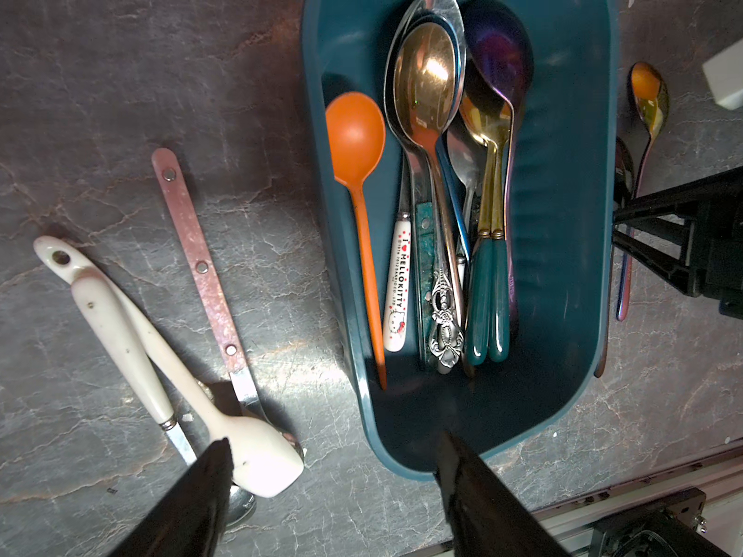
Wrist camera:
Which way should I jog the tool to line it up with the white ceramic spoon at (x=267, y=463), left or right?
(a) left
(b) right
(a)
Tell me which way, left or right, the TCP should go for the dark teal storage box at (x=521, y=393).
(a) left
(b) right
(b)
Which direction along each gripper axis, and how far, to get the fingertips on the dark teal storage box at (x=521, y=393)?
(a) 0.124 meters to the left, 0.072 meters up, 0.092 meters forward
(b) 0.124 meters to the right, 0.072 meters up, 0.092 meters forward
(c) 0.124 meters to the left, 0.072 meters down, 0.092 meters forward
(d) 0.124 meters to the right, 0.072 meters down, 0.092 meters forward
(d)
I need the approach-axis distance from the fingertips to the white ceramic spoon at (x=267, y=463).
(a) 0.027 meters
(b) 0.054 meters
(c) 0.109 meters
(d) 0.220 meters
(b)
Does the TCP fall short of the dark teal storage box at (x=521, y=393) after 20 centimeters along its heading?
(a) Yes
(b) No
(b)
